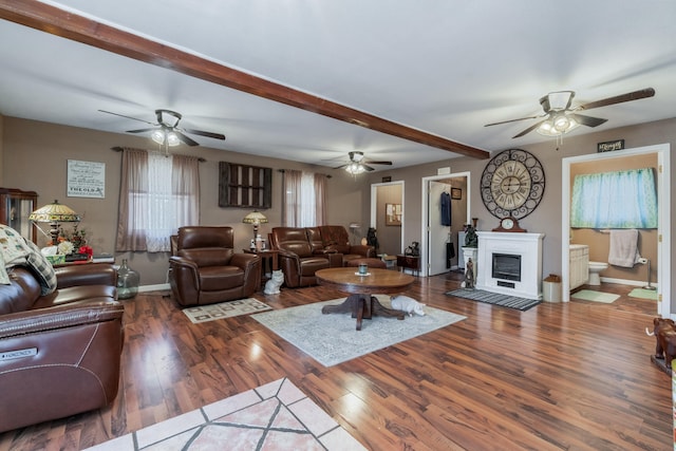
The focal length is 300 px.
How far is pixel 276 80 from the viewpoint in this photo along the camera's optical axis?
269 cm

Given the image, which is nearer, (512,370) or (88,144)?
(512,370)

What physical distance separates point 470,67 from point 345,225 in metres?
5.00

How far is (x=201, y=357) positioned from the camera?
245 centimetres

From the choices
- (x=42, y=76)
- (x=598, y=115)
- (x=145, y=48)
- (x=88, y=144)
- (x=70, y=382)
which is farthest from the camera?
(x=88, y=144)

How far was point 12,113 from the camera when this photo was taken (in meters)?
3.67

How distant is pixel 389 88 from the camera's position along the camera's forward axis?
285 centimetres

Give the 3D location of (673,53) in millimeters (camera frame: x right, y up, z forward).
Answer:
(2494, 1280, 2201)

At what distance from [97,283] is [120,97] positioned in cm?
193

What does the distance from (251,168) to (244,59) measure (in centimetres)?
343

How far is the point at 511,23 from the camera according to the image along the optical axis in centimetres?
190

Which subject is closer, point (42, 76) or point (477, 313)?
point (42, 76)

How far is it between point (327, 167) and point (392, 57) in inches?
177

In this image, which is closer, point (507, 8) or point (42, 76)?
point (507, 8)

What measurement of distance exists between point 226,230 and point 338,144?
232cm

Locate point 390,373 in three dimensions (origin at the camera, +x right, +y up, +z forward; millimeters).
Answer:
(395, -1116, 2234)

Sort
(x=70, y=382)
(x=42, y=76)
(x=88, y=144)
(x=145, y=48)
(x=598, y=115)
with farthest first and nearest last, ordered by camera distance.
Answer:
1. (x=88, y=144)
2. (x=598, y=115)
3. (x=42, y=76)
4. (x=145, y=48)
5. (x=70, y=382)

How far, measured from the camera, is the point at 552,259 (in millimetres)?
4578

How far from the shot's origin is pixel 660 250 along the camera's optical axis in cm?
365

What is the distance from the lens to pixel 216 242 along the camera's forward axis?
465 cm

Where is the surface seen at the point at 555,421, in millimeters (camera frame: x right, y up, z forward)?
(1250, -1131, 1704)

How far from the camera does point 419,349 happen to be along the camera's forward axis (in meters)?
2.66

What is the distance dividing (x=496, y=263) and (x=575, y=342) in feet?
7.48
